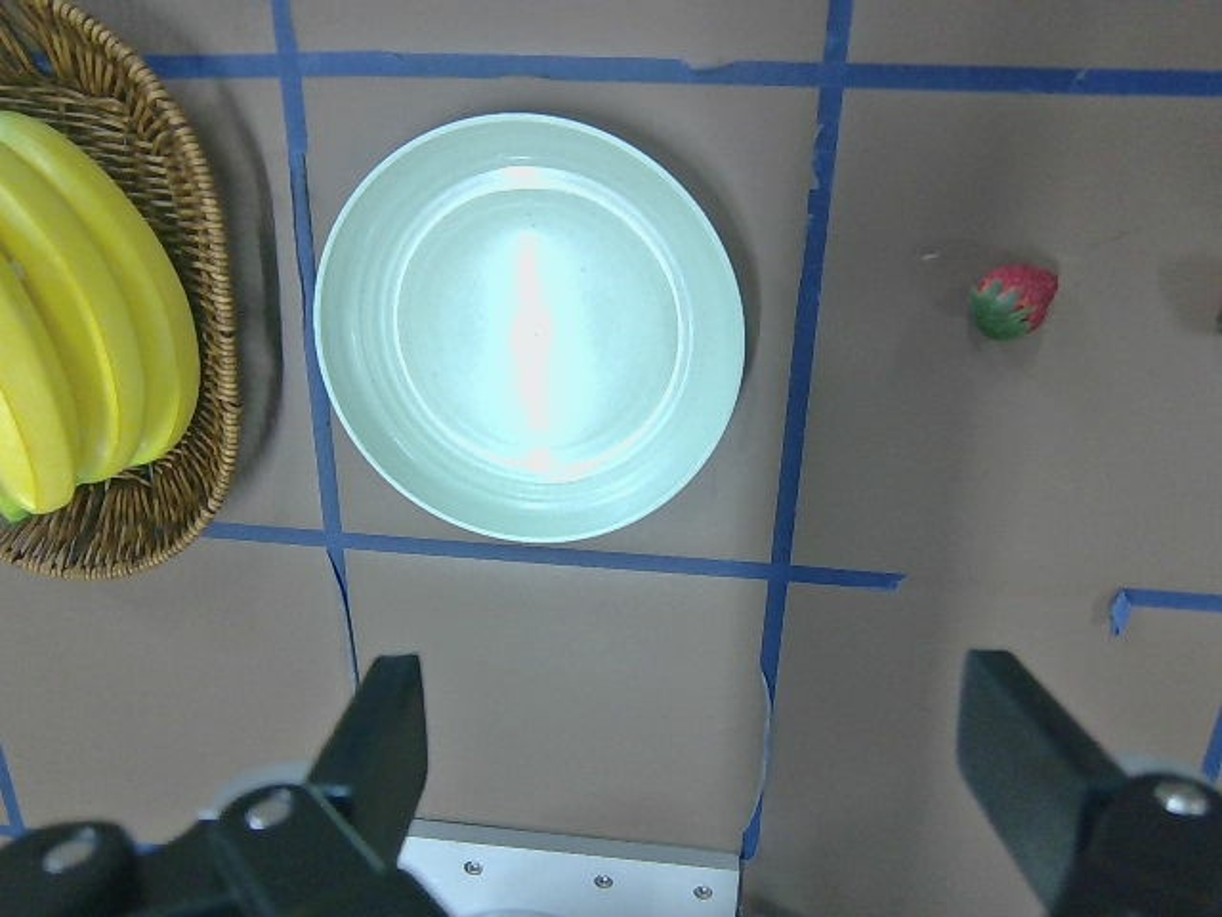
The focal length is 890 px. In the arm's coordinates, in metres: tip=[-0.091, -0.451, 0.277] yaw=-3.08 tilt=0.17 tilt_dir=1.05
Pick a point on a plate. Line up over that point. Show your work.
Plate: at (527, 306)
Going straight down, the gripper lands at: (715, 346)
Gap right in the image: about -0.088 m
Gap up in the image: about 0.016 m
Image right, in the arm's axes = (cos(yaw), sin(yaw)) = (cos(-3.08), sin(-3.08)) = (-0.998, -0.062)
Image up, in the arm's axes = (-sin(yaw), cos(yaw)) = (0.062, -0.998)
Move = gap right * image right + gap up * image up = -0.088 * (-0.998, -0.062) + 0.016 * (0.062, -0.998) = (0.089, -0.011) m
Goal = tip + move = (-0.091, -0.451) + (0.089, -0.011) = (-0.002, -0.462) m
Length of the move = sqrt(0.089^2 + (-0.011)^2) = 0.090 m
Already lined up (within 0.02 m)? 0.090 >= 0.02, so no
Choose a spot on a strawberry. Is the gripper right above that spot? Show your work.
Strawberry: at (1012, 300)
Going straight down, the gripper lands at: (715, 346)
Gap right in the image: about 0.123 m
Gap up in the image: about 0.022 m
Image right, in the arm's axes = (cos(yaw), sin(yaw)) = (cos(-3.08), sin(-3.08)) = (-0.998, -0.062)
Image up, in the arm's axes = (-sin(yaw), cos(yaw)) = (0.062, -0.998)
Move = gap right * image right + gap up * image up = 0.123 * (-0.998, -0.062) + 0.022 * (0.062, -0.998) = (-0.121, -0.030) m
Goal = tip + move = (-0.091, -0.451) + (-0.121, -0.030) = (-0.212, -0.481) m
Length of the move = sqrt((-0.121)^2 + (-0.030)^2) = 0.125 m
Lined up (within 0.02 m)? 0.125 >= 0.02, so no
